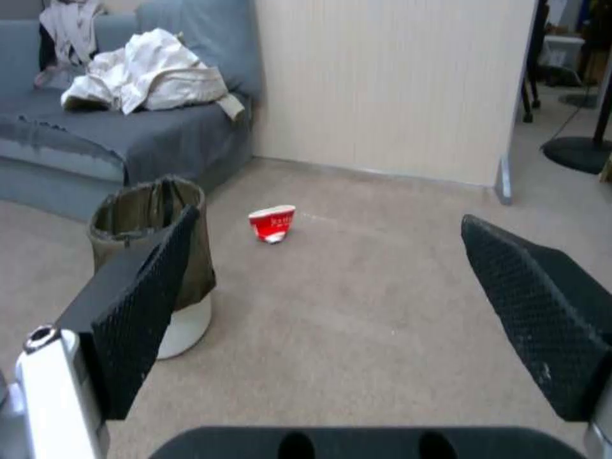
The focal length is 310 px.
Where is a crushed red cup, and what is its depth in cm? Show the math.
Location: (271, 224)
Opposite edges: (253, 229), (291, 221)
Span in pixels = √((291 − 253)² + (229 − 221)²) = 39 px
Real span ≈ 13.0 cm
Distance from the camera = focal length × real span ÷ span in pixels = 310 × 13.0 ÷ 39 = 103.3 cm
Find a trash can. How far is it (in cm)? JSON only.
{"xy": [134, 215], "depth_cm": 76.0}
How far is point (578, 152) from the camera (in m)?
1.53
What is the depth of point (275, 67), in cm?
148.8
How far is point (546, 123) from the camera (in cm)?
201.9
